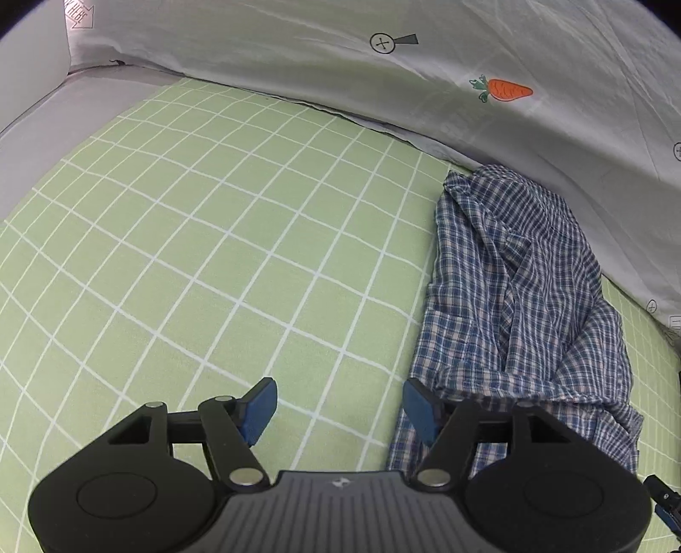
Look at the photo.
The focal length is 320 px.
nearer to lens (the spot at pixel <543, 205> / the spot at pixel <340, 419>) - the spot at pixel <340, 419>
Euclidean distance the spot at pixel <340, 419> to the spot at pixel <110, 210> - 254 mm
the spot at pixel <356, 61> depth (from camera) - 280 mm
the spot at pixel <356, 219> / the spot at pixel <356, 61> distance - 206 mm
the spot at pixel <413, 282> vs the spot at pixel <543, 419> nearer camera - the spot at pixel <543, 419>
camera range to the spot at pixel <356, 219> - 267 mm
